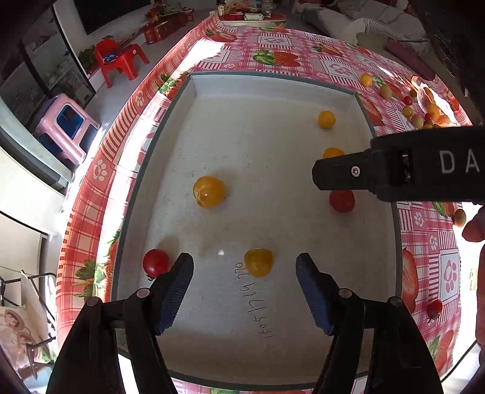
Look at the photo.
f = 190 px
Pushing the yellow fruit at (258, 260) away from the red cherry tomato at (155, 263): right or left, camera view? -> right
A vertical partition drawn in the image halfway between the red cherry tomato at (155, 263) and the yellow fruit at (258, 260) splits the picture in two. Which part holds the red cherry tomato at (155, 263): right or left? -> left
